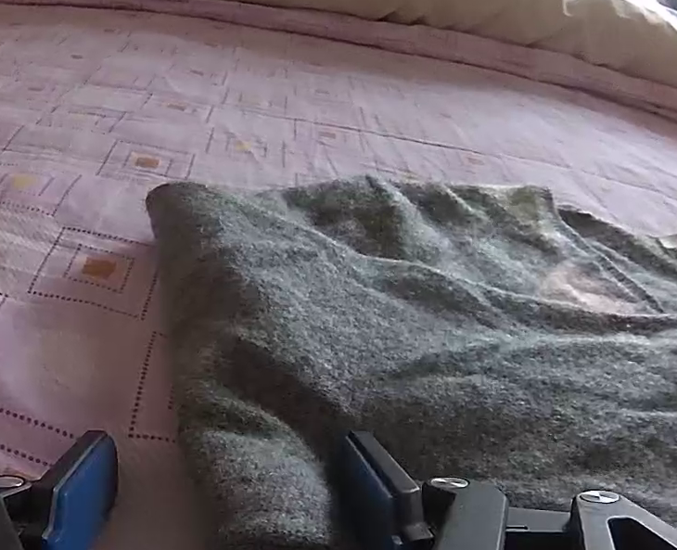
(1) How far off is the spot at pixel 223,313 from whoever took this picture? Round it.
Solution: approx. 17cm
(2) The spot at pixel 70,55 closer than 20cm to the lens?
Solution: nope
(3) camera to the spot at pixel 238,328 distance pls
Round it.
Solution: approx. 16cm
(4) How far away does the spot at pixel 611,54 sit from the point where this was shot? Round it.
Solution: approx. 65cm
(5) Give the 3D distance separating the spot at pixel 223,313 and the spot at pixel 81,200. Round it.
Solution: approx. 10cm
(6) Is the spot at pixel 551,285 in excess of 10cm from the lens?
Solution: yep
